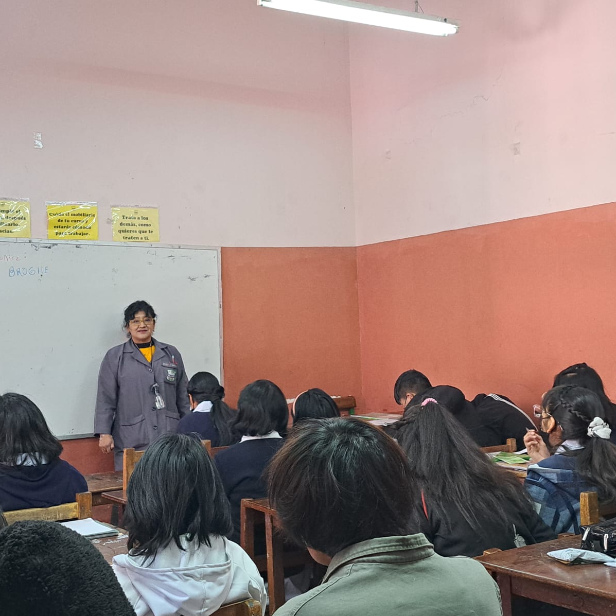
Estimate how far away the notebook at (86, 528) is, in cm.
251.0
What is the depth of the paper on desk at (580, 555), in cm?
204.5
